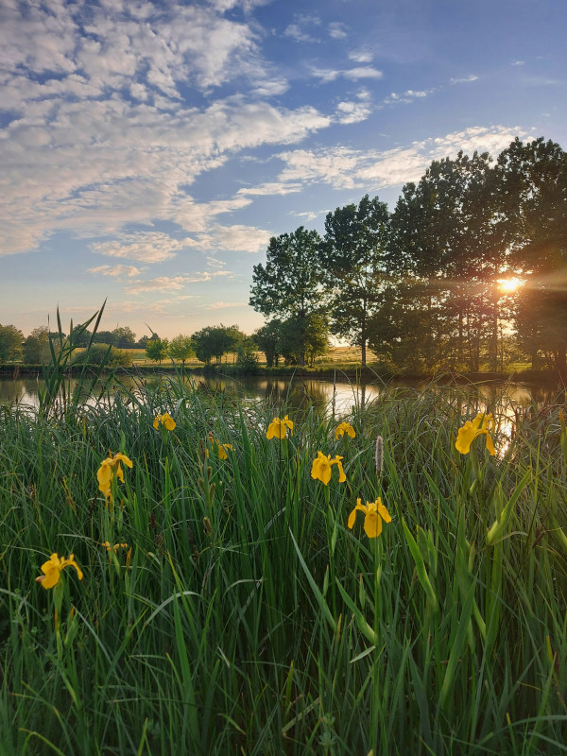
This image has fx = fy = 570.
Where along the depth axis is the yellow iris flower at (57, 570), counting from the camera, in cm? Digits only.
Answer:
99.5
